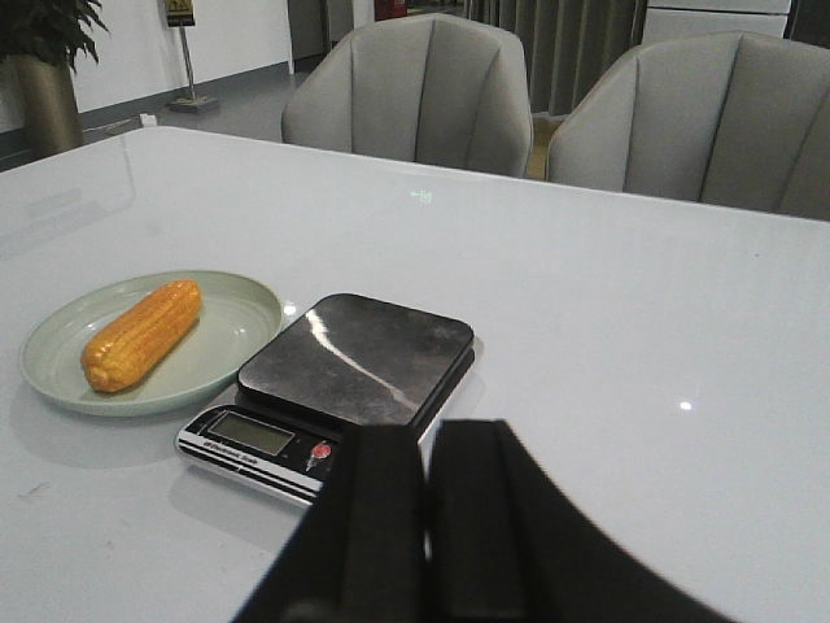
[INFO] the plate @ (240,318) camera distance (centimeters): 56
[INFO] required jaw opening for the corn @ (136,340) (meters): 0.04
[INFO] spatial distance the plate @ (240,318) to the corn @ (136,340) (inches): 4
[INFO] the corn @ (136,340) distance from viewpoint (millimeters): 478
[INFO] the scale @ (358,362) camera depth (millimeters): 456
